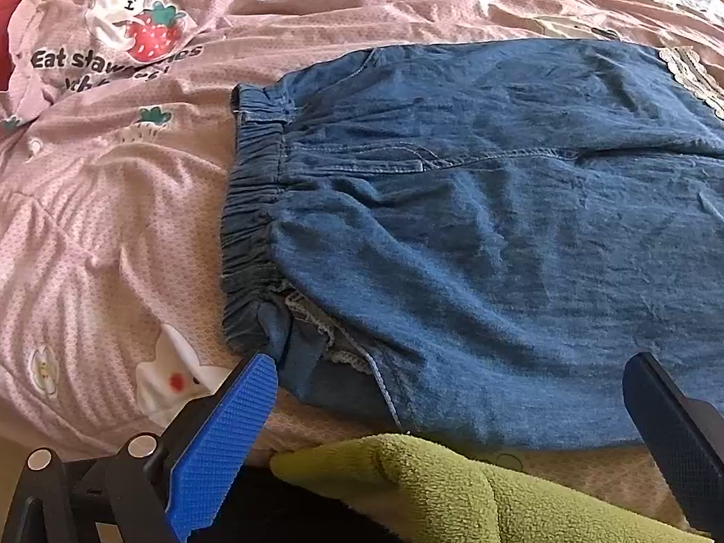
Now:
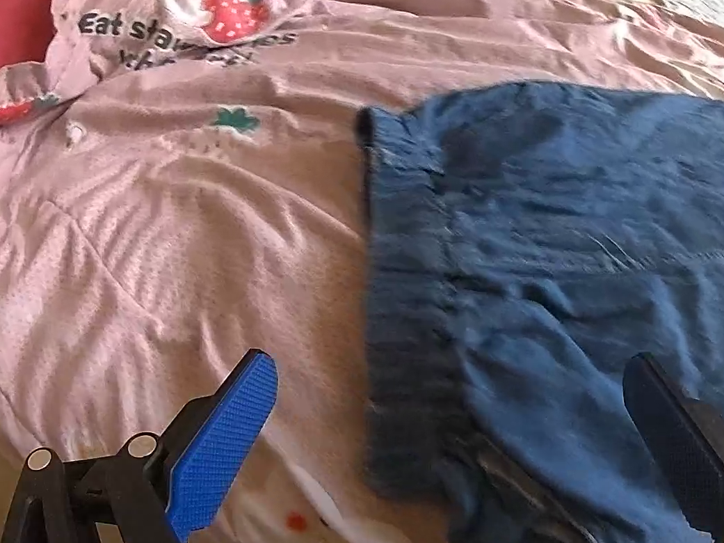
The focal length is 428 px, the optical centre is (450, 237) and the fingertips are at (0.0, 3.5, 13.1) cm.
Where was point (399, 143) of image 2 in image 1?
[259, 106]
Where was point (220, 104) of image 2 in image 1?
[142, 106]
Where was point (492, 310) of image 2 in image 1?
[302, 197]
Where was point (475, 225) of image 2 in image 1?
[307, 149]
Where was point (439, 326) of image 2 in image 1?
[263, 212]
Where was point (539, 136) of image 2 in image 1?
[370, 83]
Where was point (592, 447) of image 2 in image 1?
[374, 286]
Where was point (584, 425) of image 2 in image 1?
[366, 268]
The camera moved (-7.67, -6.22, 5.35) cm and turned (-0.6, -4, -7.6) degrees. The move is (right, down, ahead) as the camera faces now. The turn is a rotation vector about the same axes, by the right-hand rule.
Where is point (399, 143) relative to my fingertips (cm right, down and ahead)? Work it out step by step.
Match in image 1: (259, 106)
Lens distortion: too large to triangulate
Estimated depth ≈ 23.4 cm
Right of the camera = (x - centre x) * depth / focal length = (399 - 450) * 23.4 / 428 = -2.8 cm
Down from the camera = (y - centre y) * depth / focal length = (143 - 237) * 23.4 / 428 = -5.1 cm
From the fingertips = (right, down, depth) - fingertips = (-2.8, -5.1, 23.4) - (0.0, 3.5, 13.1) = (-2.8, -8.6, 10.3) cm
Is that point where the fingertips would close? no
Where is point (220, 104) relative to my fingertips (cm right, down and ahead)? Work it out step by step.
Match in image 1: (142, 106)
Lens distortion: too large to triangulate
Estimated depth ≈ 27.5 cm
Right of the camera ≈ -17.1 cm
Down from the camera ≈ -9.9 cm
From the fingertips = (right, down, depth) - fingertips = (-17.1, -9.9, 27.5) - (0.0, 3.5, 13.1) = (-17.1, -13.4, 14.4) cm
Is that point where the fingertips would close? no
